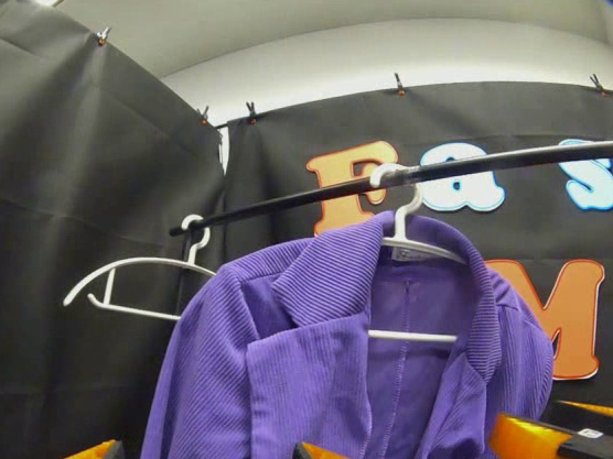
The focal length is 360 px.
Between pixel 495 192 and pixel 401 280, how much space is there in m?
0.607

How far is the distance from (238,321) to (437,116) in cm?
95.7

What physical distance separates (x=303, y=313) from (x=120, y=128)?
74.0cm

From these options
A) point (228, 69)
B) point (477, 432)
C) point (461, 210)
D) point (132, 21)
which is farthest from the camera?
point (228, 69)

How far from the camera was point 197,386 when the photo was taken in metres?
0.247

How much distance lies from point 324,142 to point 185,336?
906 millimetres

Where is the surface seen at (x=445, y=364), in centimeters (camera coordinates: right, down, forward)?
(14.1, 13.6, 29.6)

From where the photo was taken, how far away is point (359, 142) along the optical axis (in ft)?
3.367

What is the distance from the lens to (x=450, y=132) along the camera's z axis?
3.054ft

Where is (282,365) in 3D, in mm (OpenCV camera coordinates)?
(-15, 124, 264)

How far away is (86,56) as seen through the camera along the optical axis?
66.4 cm

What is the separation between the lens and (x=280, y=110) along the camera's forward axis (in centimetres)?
119.5

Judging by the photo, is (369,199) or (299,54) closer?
(369,199)

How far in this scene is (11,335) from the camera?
1.305 ft

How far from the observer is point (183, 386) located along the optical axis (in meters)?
0.256

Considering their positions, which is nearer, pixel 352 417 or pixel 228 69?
pixel 352 417

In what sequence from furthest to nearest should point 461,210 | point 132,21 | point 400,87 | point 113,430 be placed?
point 132,21, point 400,87, point 461,210, point 113,430

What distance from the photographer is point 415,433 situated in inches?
10.77

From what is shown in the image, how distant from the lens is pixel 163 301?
2.630 ft

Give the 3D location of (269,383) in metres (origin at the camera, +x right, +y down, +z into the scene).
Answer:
(-0.024, 0.138, 0.254)

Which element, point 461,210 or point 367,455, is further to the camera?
point 461,210

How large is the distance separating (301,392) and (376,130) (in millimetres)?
934

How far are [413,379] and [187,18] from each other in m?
2.264
